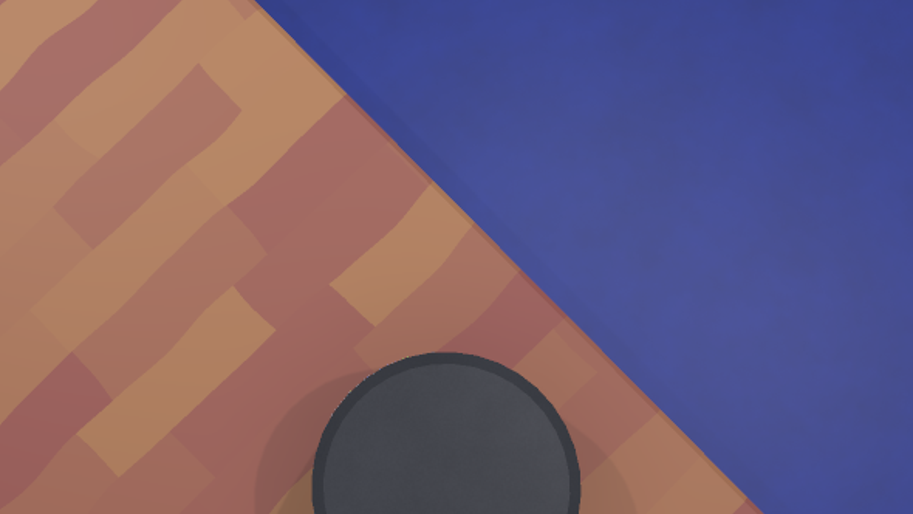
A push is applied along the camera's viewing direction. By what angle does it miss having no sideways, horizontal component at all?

8°

